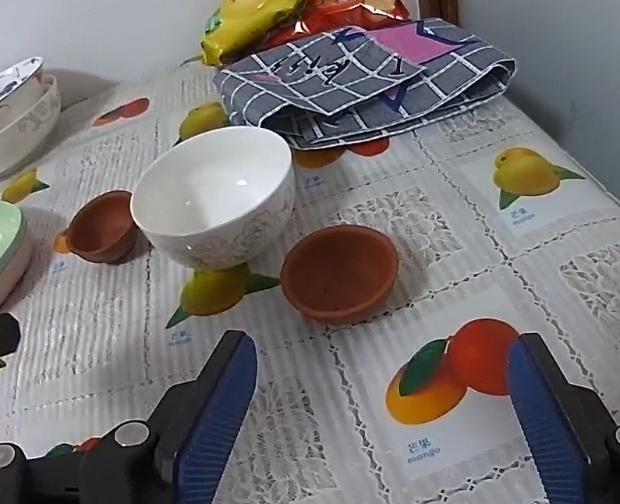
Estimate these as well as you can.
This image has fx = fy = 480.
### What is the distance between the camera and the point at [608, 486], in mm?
62 millimeters

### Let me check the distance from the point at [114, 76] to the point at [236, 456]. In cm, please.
62.9 centimeters

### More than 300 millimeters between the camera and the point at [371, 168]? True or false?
true

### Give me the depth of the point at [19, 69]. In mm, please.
595 millimeters

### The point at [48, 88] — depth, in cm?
57.8 centimeters

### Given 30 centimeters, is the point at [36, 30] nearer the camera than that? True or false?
false

